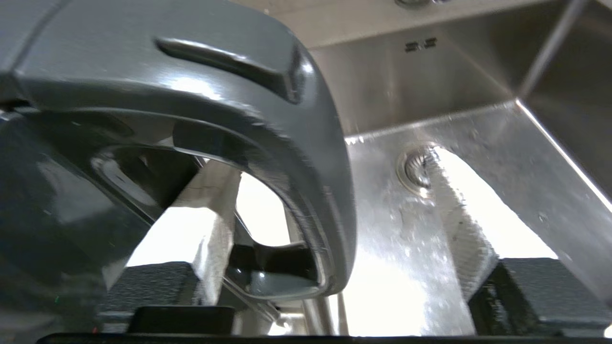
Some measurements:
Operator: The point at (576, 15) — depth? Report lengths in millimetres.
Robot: 466 mm
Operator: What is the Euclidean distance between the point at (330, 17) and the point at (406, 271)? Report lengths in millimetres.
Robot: 389 mm
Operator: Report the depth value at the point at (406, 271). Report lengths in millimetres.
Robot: 466 mm
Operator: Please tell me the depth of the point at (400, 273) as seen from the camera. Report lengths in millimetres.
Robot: 465 mm
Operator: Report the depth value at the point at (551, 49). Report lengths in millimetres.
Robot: 515 mm
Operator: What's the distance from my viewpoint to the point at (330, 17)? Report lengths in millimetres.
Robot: 451 mm
